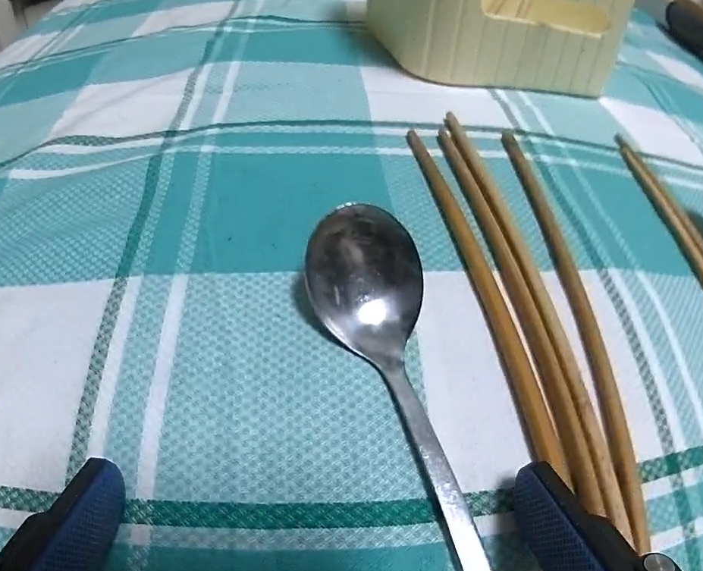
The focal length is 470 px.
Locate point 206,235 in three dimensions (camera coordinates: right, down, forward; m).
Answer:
(-0.052, -0.019, 0.163)

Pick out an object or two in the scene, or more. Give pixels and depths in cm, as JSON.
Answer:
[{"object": "large steel spoon", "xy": [396, 361], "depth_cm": 13.1}, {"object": "teal checked tablecloth", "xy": [16, 324], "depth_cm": 13.1}, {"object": "cream utensil holder", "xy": [502, 5], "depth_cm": 22.2}]

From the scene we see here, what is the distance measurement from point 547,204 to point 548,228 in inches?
0.59

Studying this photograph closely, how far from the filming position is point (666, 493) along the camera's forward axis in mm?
108

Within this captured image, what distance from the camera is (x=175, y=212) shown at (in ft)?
0.557

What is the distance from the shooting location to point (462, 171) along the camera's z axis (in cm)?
19.4

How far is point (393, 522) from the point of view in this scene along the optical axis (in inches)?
4.08

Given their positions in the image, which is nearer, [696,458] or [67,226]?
[696,458]

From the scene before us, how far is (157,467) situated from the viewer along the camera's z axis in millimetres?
107

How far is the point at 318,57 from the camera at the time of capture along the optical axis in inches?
10.77

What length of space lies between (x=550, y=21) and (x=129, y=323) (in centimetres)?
27.5

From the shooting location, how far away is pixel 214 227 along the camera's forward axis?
166 millimetres

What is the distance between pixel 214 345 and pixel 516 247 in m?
0.110

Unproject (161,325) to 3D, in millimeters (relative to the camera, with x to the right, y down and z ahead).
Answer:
(-59, 12, 136)

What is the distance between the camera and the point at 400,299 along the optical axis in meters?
0.134

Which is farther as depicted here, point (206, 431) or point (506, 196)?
point (506, 196)

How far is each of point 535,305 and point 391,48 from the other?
0.210 metres

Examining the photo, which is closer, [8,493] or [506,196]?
[8,493]
